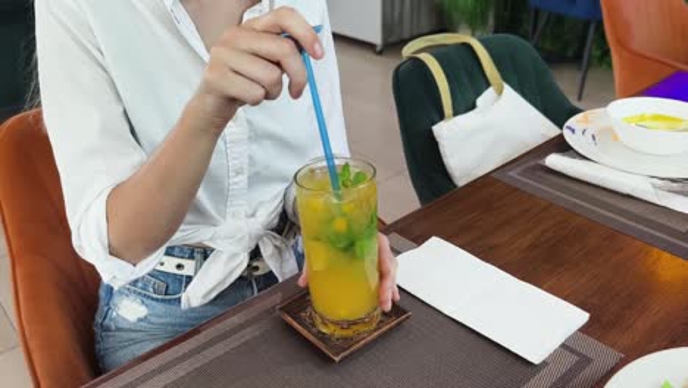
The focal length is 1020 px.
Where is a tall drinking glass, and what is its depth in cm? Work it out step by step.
Location: (340, 246)
Opposite edges: (335, 159), (347, 337)
Apparent size = √((347 − 335)² + (337 − 159)²) = 178 px
Real size ≈ 15.7 cm
Distance from the camera = focal length × real size ÷ apparent size = 1020 × 15.7 ÷ 178 = 90.0 cm
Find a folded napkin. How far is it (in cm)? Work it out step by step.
Location: (488, 299)
Opposite edges: (399, 256), (568, 337)
Apparent size = √((568 − 399)² + (337 − 256)²) = 187 px
Real size ≈ 17.3 cm
Distance from the camera = focal length × real size ÷ apparent size = 1020 × 17.3 ÷ 187 = 94.4 cm
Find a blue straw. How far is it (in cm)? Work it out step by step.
Location: (321, 116)
Opposite edges: (313, 27), (337, 193)
Apparent size = √((337 − 313)² + (193 − 27)²) = 168 px
Real size ≈ 14.6 cm
Distance from the camera = focal length × real size ÷ apparent size = 1020 × 14.6 ÷ 168 = 88.6 cm
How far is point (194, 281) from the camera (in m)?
1.112
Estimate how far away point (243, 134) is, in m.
1.117
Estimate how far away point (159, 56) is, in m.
1.061
